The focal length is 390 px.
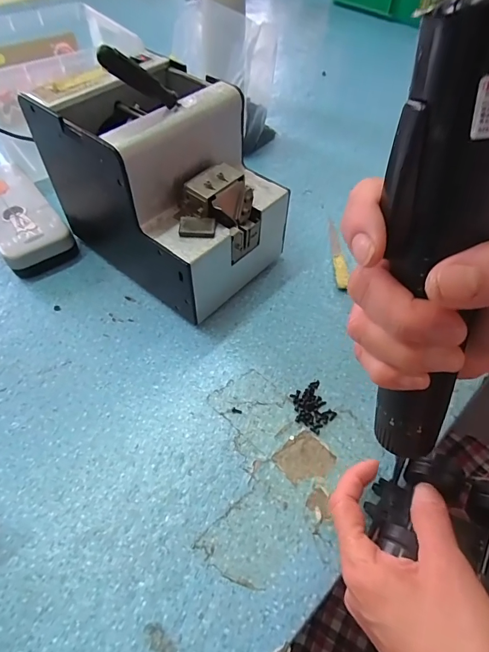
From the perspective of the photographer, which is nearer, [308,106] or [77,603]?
[77,603]

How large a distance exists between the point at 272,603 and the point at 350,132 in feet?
1.834

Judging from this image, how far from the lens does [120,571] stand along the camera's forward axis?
0.240 metres

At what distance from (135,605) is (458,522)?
201mm

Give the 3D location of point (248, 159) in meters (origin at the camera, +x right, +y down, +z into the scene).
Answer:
(0.005, -0.214, 0.506)

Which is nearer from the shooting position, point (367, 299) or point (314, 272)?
point (367, 299)

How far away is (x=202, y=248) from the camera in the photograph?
297 mm

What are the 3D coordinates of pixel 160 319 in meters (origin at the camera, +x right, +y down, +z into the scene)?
(-0.076, -0.006, 0.356)

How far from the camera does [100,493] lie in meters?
0.267

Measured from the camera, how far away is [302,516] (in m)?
0.261

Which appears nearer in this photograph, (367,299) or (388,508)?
(367,299)

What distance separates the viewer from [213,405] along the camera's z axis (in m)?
0.308

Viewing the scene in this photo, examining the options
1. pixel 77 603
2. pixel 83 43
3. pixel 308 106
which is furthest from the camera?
pixel 308 106

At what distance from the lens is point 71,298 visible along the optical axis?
36.7 cm

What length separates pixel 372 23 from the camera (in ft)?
2.710

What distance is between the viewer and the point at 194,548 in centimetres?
24.9

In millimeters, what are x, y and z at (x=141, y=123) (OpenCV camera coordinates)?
(-72, -142, 275)

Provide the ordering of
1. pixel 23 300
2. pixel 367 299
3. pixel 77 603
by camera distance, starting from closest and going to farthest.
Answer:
pixel 367 299 < pixel 77 603 < pixel 23 300

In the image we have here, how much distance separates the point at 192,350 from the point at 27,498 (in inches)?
6.18

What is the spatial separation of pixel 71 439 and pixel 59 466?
0.065ft

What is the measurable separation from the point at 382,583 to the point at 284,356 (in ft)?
0.574

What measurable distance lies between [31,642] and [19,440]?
0.124m

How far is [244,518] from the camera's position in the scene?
26.0 cm
